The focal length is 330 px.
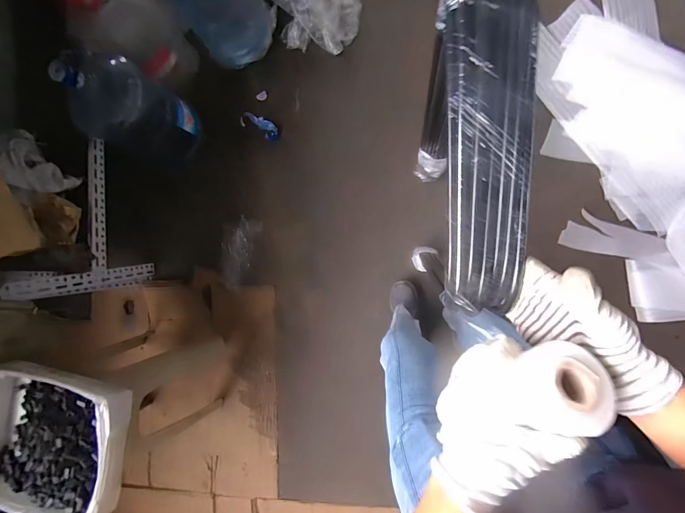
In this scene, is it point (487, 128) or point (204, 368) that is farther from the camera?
point (204, 368)

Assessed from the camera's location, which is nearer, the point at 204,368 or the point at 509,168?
the point at 509,168

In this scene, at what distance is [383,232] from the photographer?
1.240 metres

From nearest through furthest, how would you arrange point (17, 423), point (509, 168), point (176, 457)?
point (509, 168) < point (17, 423) < point (176, 457)

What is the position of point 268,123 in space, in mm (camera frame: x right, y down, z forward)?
(-276, -493, 1218)

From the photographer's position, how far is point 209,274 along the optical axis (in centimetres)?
126.3

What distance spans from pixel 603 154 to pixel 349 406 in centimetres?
122.3

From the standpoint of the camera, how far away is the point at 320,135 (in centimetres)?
125.4

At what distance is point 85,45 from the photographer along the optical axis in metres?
1.050

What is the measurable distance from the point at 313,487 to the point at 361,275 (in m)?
0.819

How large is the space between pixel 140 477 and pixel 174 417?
0.275 m

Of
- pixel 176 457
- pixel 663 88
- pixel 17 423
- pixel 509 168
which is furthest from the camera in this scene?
pixel 176 457

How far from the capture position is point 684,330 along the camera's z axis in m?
1.013

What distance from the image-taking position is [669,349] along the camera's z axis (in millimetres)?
1028

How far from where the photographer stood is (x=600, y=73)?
1.025 metres

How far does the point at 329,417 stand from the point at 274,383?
24.8cm

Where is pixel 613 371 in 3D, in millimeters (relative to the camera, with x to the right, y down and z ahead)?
(211, 89, 255)

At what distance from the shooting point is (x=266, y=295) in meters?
1.278

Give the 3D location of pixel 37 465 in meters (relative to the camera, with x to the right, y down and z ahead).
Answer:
(-0.722, 0.495, 0.779)

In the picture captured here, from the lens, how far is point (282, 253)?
1.273 m

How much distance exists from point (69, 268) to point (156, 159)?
0.451m

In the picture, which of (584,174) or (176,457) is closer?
(584,174)

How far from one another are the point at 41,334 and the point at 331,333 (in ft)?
2.876
